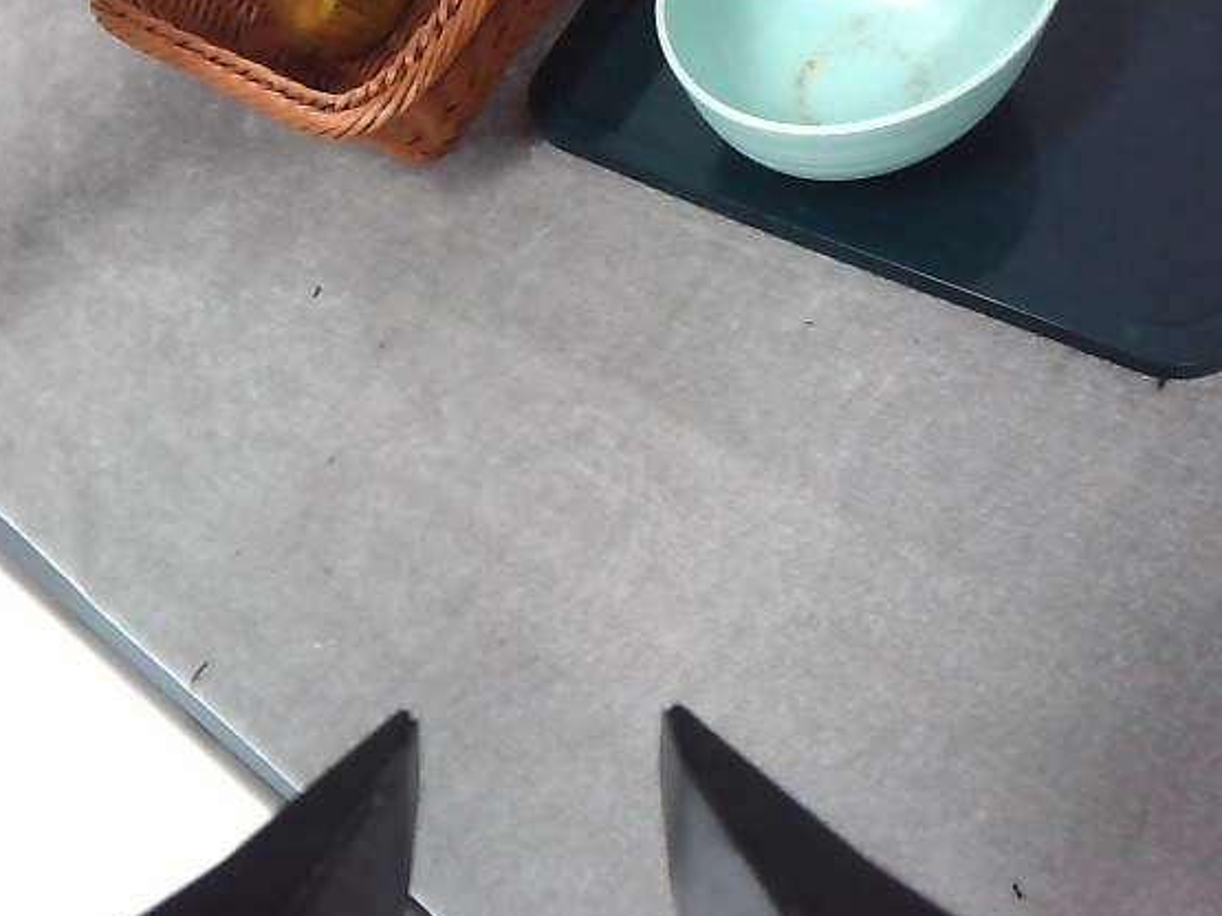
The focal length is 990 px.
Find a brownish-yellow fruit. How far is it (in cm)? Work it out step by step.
Position in the image: (324, 16)
Edge pixels: (274, 18), (399, 18)
Span in pixels = 399 - 274 = 125 px
Real span ~ 5.2 cm
Distance from the camera = focal length * real span / span in pixels = 990 * 5.2 / 125 = 41.2 cm
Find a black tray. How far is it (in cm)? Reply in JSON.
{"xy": [1068, 221], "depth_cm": 31.1}
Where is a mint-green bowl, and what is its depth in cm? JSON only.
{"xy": [833, 78], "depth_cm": 35.3}
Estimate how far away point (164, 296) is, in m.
0.433
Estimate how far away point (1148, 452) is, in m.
0.285
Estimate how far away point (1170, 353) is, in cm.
28.6
